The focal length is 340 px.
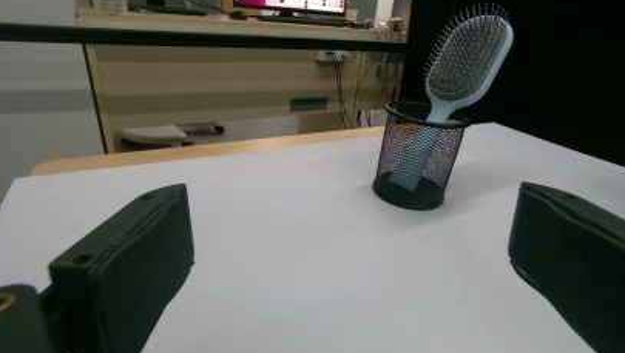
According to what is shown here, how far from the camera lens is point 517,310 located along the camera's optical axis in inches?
9.58

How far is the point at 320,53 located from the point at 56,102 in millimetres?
1065

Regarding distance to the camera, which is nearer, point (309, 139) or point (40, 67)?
point (309, 139)

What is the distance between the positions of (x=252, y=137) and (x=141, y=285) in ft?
7.144

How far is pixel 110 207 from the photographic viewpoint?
0.318 metres

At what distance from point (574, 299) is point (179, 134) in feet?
6.664

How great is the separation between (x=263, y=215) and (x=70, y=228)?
165 mm

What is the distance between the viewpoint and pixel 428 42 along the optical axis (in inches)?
57.14

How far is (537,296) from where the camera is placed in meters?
0.256

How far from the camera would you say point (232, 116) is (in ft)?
5.040

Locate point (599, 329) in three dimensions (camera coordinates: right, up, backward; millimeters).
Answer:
(59, -32, -69)

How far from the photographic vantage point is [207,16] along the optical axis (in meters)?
1.422

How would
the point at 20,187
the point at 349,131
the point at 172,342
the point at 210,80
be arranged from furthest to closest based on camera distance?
the point at 210,80 → the point at 349,131 → the point at 20,187 → the point at 172,342

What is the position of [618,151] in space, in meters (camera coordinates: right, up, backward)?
(0.803, 0.065, -0.871)

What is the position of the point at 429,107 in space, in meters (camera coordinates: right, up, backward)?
(0.136, 0.081, -0.388)

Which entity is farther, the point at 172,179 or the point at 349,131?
the point at 349,131

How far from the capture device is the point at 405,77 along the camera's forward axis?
1.581 meters

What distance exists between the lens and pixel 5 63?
1.046 m

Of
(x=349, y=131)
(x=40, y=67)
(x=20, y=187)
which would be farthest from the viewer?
(x=40, y=67)

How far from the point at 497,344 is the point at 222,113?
4.751 feet

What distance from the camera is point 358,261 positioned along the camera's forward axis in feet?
0.915

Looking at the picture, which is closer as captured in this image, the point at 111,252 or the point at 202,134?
the point at 111,252

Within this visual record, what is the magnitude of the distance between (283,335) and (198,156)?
343 mm
